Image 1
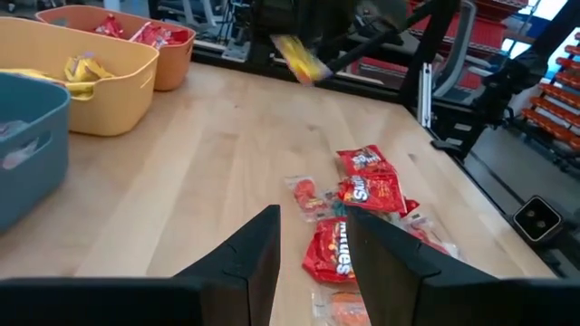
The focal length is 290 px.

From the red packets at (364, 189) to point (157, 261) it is 213 mm.
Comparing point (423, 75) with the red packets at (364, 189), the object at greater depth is point (423, 75).
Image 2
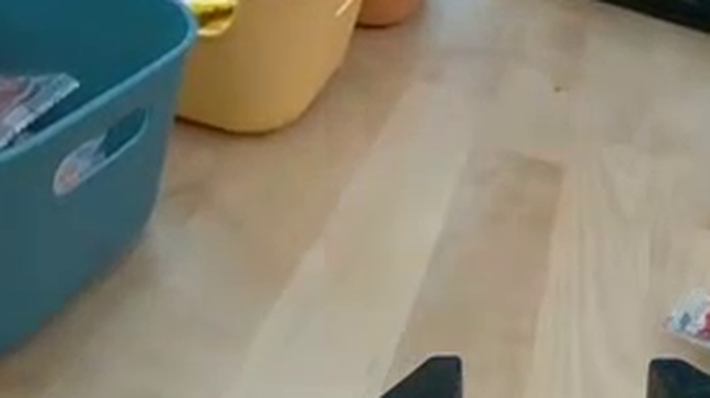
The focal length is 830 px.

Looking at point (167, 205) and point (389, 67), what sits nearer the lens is point (167, 205).
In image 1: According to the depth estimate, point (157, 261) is 233 mm from the camera.
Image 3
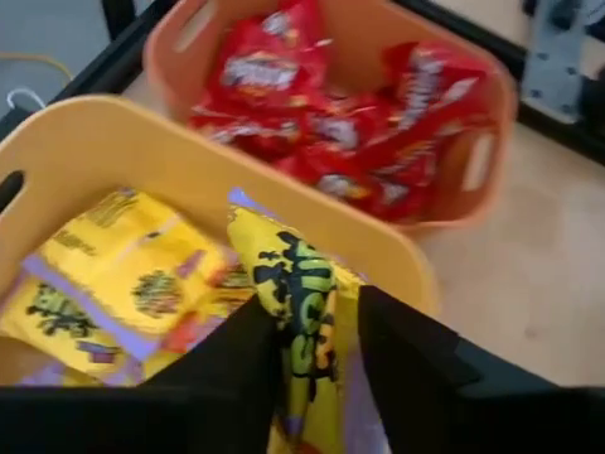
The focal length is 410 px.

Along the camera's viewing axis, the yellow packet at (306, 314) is 87 mm out.
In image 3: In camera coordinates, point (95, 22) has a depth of 1356 mm.
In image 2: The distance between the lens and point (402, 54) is 503 mm.
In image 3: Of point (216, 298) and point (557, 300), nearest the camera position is point (216, 298).
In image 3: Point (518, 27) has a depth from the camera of 423 mm.
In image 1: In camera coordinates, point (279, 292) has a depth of 235 mm.
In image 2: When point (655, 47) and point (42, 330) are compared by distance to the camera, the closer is point (42, 330).
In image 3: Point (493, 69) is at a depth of 262 mm.
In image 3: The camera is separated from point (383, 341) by 86 mm.
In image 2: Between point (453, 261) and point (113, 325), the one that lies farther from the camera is point (453, 261).
